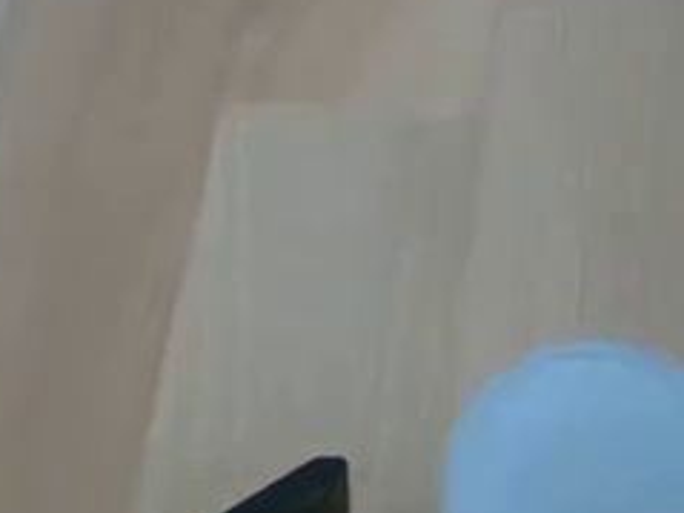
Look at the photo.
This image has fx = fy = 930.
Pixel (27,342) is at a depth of 16.6cm.
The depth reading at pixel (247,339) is 15.5cm.
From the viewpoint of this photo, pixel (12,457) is 16.0cm away.
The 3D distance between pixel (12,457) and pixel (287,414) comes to 4.8cm.
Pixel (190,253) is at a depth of 16.3cm.
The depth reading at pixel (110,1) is 18.5cm.
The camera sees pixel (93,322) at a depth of 16.4cm.
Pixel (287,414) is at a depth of 14.9cm.
